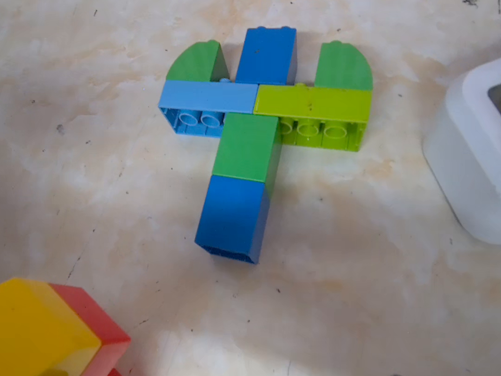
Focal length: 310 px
Q1. I'm wondering whether the blue brick at (267, 66) is less wide than 7 centimetres. Reply YES or NO.
A1. YES

Q2. What's the z-distance of the blue brick at (267, 66) from the camera (cm)?
A2. around 19.0 centimetres

